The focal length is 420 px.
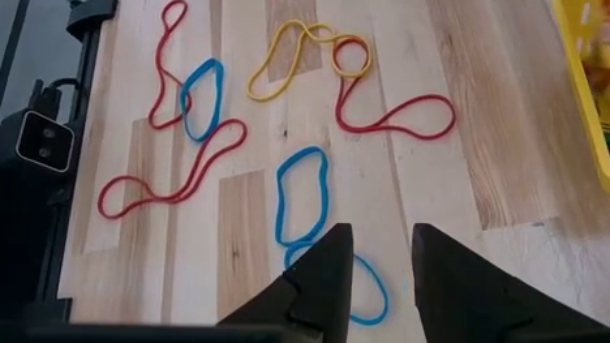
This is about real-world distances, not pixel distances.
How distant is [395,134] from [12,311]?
32.6 cm

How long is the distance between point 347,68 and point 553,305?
0.909ft

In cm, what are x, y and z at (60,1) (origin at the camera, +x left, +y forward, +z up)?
(119.0, 216.2, 83.1)

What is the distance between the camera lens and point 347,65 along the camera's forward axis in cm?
32.0

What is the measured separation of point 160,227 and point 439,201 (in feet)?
0.679

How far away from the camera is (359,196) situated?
0.914 ft

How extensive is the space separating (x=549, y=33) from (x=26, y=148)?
0.396m

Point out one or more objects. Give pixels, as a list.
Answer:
- blue band (303, 196)

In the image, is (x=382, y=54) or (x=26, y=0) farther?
(x=26, y=0)

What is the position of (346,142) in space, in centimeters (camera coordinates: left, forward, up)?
(-3.0, 29.7, 2.0)

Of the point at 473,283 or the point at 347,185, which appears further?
the point at 347,185

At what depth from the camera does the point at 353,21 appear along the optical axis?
334 millimetres

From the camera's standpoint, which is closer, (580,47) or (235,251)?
(580,47)

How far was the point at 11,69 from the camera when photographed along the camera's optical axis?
2.109m

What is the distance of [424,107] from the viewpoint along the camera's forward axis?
284 millimetres

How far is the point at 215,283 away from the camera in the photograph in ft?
0.969

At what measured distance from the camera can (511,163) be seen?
0.814 ft

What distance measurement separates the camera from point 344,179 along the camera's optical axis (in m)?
0.287
